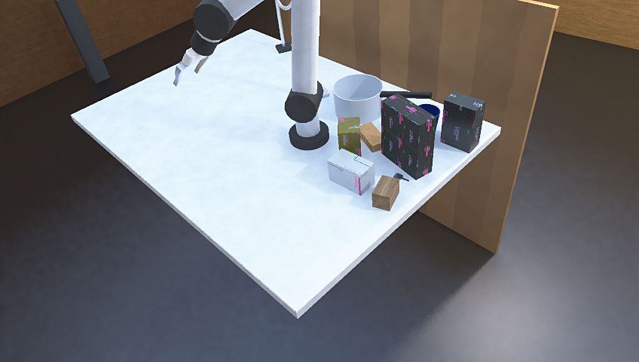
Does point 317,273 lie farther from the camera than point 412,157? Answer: nope
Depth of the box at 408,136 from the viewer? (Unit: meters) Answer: 1.28 m
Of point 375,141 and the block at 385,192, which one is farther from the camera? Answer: point 375,141
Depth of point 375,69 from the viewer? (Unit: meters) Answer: 2.03 m
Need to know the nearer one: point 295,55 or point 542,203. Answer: point 295,55
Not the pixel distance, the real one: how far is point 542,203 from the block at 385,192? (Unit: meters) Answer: 1.41 m
